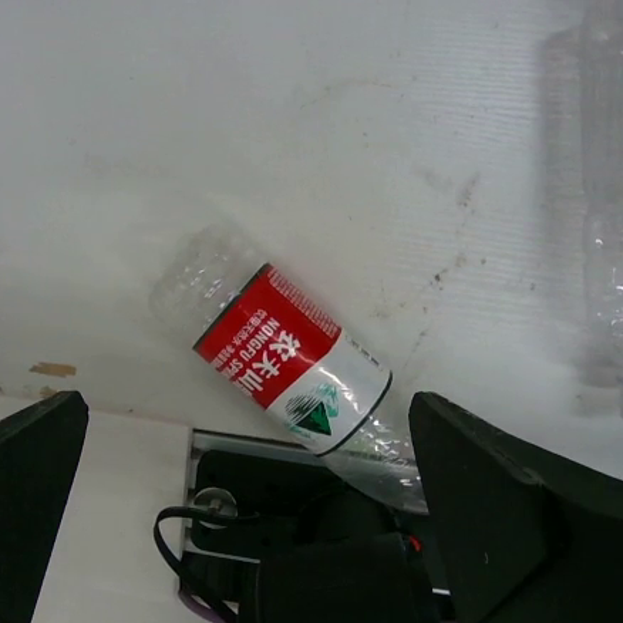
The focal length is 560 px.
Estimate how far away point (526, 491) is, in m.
0.09
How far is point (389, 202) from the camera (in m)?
0.31
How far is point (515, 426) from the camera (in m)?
0.34
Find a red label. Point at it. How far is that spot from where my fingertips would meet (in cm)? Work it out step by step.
Where the fingertips would meet: pixel (254, 404), depth ~ 14.9 cm
Red label: pixel (270, 334), depth ~ 27.5 cm
Forward = object depth - fingertip depth = 27.5 - 14.9 = 12.6 cm
Right of the fingertips ~ 0.3 cm
Down from the fingertips ~ -2.1 cm
Straight-line distance = sqrt(forward**2 + right**2 + down**2) = sqrt(12.6**2 + 0.3**2 + (-2.1)**2) = 12.8 cm
